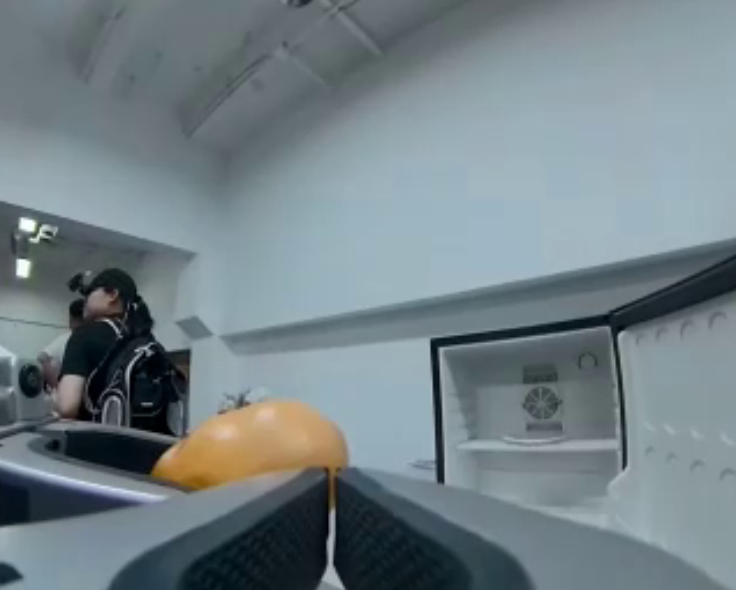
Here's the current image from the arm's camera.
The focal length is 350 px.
closer to viewer pixel (x=170, y=264) vs the orange round fruit at (x=244, y=438):
The orange round fruit at (x=244, y=438).
pixel (x=234, y=116) to the orange round fruit at (x=244, y=438) straight line:
2.9 meters.
pixel (x=234, y=116) distance from viewpoint:
2.5 meters.
closer one (pixel (x=202, y=1), pixel (x=531, y=417)):
Pixel (x=531, y=417).
estimated 3D distance, pixel (x=202, y=1) to pixel (x=413, y=447):
2.8 meters.
